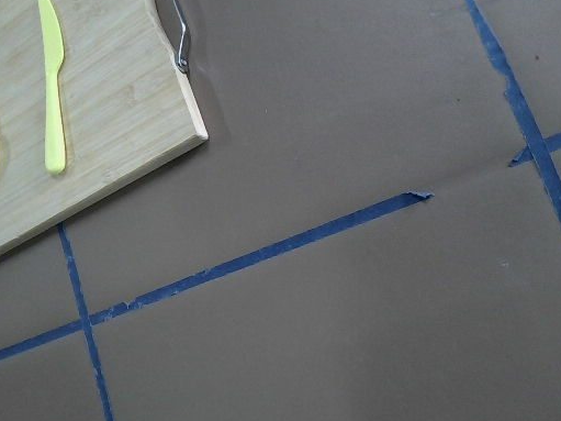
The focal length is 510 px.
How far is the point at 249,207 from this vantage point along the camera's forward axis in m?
0.407

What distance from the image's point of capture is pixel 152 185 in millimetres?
443

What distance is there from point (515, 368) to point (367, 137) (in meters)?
0.186

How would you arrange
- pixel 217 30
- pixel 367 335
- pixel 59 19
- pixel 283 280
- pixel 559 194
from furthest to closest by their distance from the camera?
1. pixel 59 19
2. pixel 217 30
3. pixel 283 280
4. pixel 367 335
5. pixel 559 194

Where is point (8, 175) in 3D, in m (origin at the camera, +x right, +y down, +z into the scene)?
(-0.261, -0.034, 0.485)

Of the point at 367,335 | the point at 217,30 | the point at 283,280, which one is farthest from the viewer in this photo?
the point at 217,30

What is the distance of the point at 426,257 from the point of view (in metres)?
0.355

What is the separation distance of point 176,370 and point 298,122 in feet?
0.746

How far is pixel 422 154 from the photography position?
0.361m

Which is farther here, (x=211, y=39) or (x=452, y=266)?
(x=211, y=39)

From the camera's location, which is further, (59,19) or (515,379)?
(59,19)

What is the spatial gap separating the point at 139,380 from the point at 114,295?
0.255ft

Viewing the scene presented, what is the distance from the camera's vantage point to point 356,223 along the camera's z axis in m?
0.375

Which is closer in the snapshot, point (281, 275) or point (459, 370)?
point (459, 370)

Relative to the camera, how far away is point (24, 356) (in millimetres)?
483

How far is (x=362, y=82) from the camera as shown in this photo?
0.381 meters

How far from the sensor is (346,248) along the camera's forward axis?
14.80 inches

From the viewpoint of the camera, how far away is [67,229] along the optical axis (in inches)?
18.70

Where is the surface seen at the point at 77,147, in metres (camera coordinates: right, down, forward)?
(-0.182, -0.056, 0.456)

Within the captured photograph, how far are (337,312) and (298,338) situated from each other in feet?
0.122

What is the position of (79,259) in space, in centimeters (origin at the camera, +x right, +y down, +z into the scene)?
(-18.5, 4.6, 46.7)

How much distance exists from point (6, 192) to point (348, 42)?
347mm

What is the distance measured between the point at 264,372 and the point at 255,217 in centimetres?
12.1
